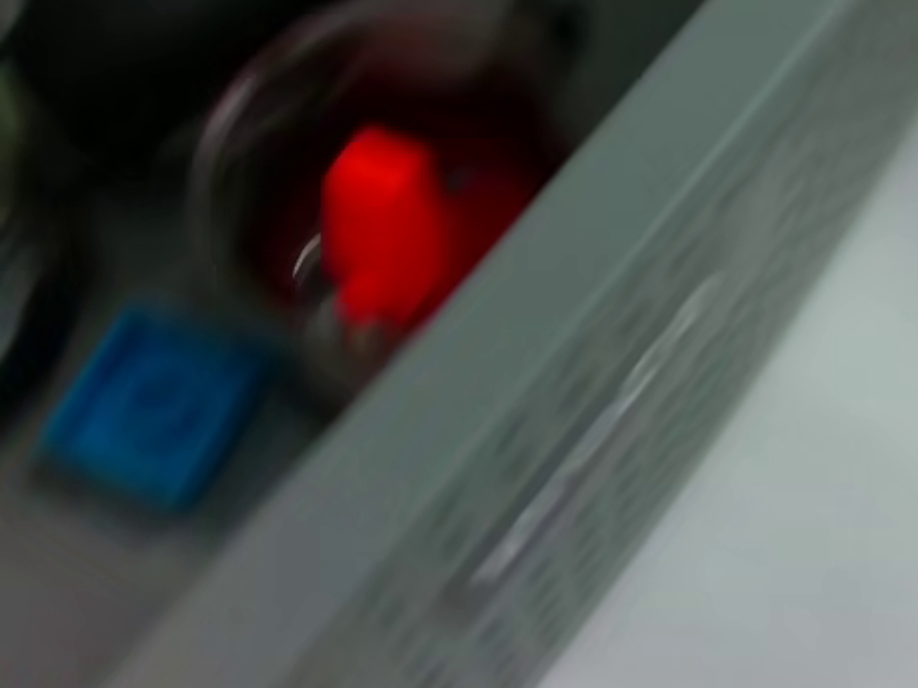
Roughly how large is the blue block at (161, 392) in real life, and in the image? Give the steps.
True span ≈ 3.8 cm
Opposite edges: (120, 488), (190, 326)
Span in pixels = √((190 − 120)² + (488 − 326)²) = 176 px
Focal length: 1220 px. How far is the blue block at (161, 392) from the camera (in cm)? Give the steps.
Distance = focal length × true span / span in pixels = 1220 × 3.8 / 176 = 26.3 cm
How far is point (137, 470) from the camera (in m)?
0.255
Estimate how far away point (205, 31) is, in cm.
25.7
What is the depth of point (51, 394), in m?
0.269
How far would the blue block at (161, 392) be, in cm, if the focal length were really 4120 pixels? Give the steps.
Distance = focal length × true span / span in pixels = 4120 × 3.8 / 176 = 89.0 cm
